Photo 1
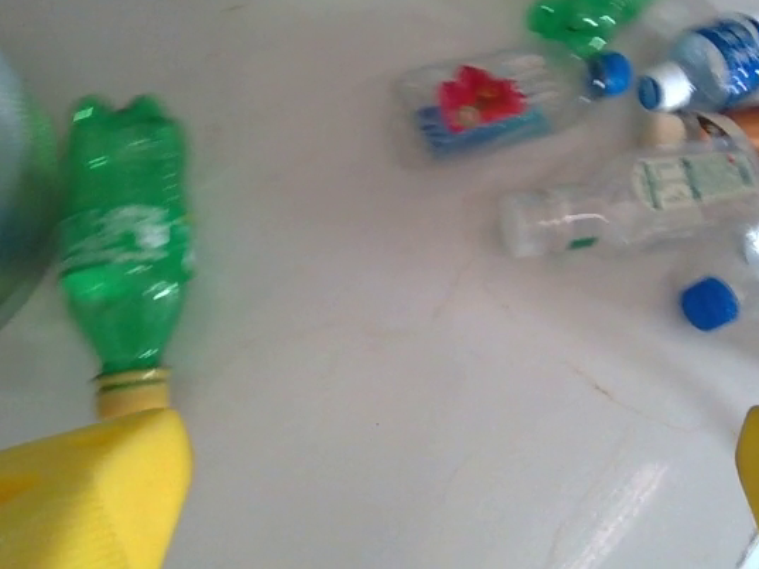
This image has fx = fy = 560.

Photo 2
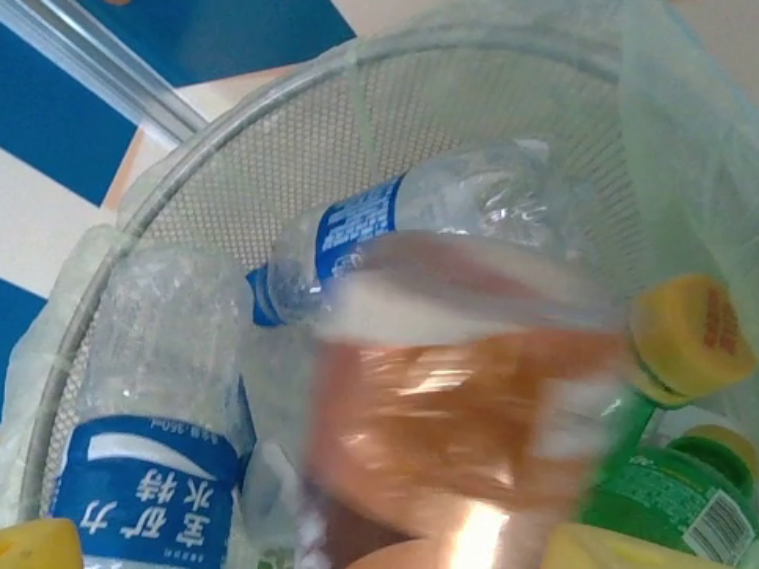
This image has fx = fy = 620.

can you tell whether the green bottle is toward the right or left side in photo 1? Left
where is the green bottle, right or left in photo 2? Right
